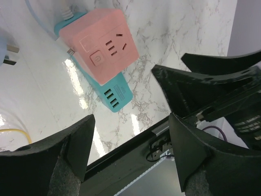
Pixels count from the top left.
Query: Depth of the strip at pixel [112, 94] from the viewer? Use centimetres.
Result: roughly 26.8 centimetres
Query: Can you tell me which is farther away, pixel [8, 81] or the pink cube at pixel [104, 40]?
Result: pixel [8, 81]
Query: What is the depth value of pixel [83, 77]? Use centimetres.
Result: roughly 25.6 centimetres
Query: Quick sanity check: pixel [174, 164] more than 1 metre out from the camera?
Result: no
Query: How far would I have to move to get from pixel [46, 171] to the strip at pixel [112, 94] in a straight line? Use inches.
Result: roughly 8.0 inches
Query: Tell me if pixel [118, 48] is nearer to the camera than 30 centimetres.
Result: yes
